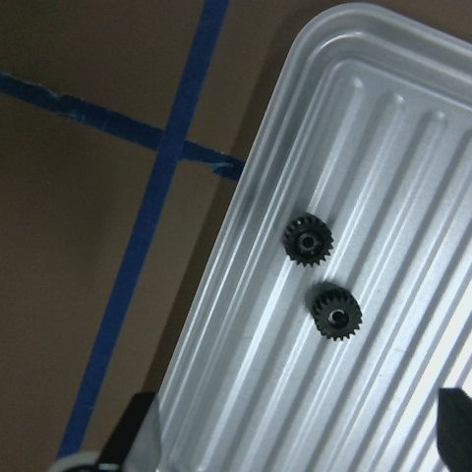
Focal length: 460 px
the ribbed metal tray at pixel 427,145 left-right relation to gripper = Right
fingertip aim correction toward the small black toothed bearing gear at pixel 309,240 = 0.8 centimeters to the right, 5.2 centimeters up
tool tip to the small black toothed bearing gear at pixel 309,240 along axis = 4.1 centimeters
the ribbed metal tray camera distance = 19.5 centimeters
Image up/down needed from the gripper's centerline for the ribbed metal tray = Up
